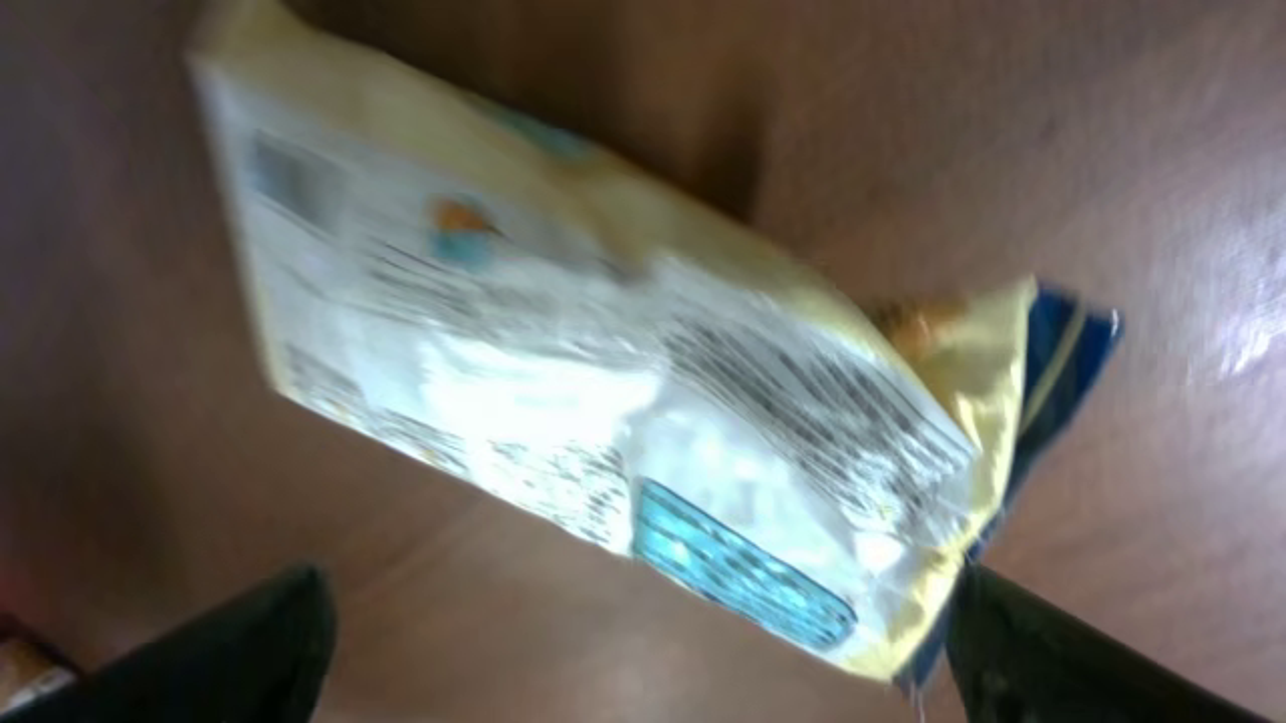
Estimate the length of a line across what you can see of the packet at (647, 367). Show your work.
Real size: about 18.2 cm
Endpoints: (230, 213), (1002, 499)
Size in the image = sqrt((1002 - 230)^2 + (499 - 213)^2) = 823 px
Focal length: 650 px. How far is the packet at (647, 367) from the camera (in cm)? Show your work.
Depth = focal length * real size / size in the image = 650 * 18.2 / 823 = 14.4 cm
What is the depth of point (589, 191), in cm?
12.6
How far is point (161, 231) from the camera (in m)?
0.228
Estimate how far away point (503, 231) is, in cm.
12.8
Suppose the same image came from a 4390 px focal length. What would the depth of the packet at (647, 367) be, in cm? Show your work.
Depth = focal length * real size / size in the image = 4390 * 18.2 / 823 = 97.1 cm
